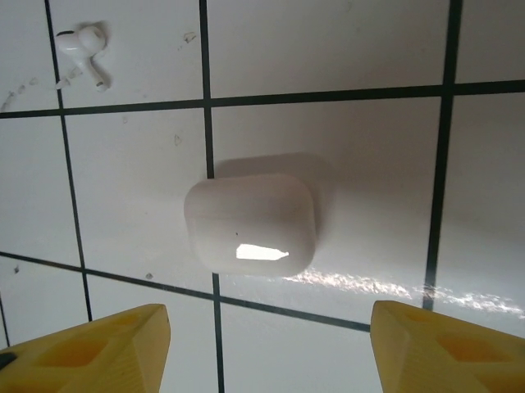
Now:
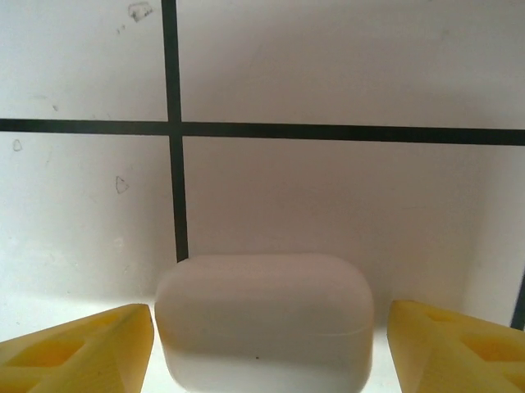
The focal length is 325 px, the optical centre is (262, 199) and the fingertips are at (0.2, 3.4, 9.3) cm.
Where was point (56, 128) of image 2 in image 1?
[144, 108]
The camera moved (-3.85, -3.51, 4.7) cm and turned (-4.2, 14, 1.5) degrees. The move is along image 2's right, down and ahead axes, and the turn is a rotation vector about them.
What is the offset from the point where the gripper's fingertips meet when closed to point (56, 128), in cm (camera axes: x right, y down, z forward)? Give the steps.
Same point in image 1: (144, 108)
Lens distortion: small
Without the rotation = (144, 108) rotated by (4.2, -14, -1.5) degrees = (35, 72)
Shift in y = 72 - 128 = -56 px
Pixels from centre = 72 - 199 = -127 px
Depth = (focal length * move down - pixels from centre * move ahead) / shift = (325 * (-3.51) - (-127) * 4.7) / (-56) = (-1140.75 - (-596.9)) / (-56) = -543.85 / (-56) = 9.7 cm
Right of the camera = (x - centre x) * depth / focal length = (56 - 262) * 9.7 / 325 = -6.1 cm
Down from the camera = (y - centre y) * depth / focal length = (128 - 199) * 9.7 / 325 = -2.1 cm
Offset = (right, down, depth) - fingertips = (-6.1, -2.1, 9.7) - (0.2, 3.4, 9.3) = (-6.3, -5.5, 0.4) cm
Between the fingers? no
